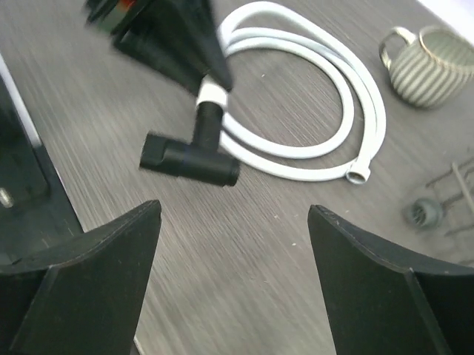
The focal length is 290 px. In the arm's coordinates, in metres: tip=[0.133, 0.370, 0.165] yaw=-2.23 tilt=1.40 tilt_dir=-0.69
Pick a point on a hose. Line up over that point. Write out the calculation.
Hose: pixel (323, 51)
Where the gripper would land: (211, 272)
Gap right in the image ~ 0.152 m
Gap up in the image ~ 0.323 m
Image right, in the arm's axes = (cos(yaw), sin(yaw)) = (cos(-2.23), sin(-2.23)) = (-0.612, -0.790)
Image up, in the arm's axes = (-sin(yaw), cos(yaw)) = (0.790, -0.612)
Move = gap right * image right + gap up * image up = 0.152 * (-0.612, -0.790) + 0.323 * (0.790, -0.612) = (0.162, -0.318) m
Target = tip + move = (0.133, 0.370) + (0.162, -0.318) = (0.295, 0.052) m
Distance to move = sqrt(0.162**2 + (-0.318)**2) = 0.357 m
Lined up before the move (within 0.02 m)? 0.357 >= 0.02, so no
